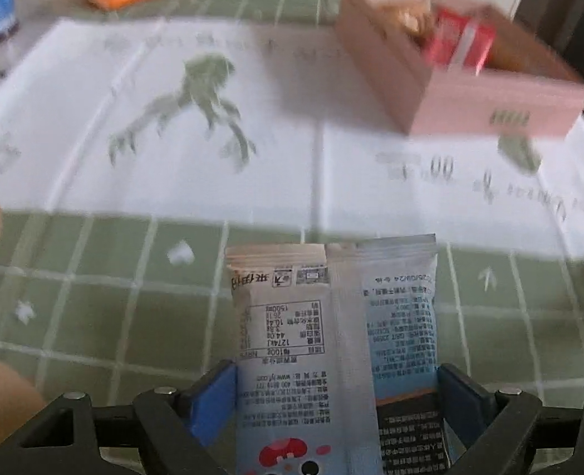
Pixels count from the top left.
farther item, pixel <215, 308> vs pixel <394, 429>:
pixel <215, 308>
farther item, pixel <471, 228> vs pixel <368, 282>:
pixel <471, 228>
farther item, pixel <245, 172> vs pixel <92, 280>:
pixel <245, 172>
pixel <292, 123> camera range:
12.7 inches
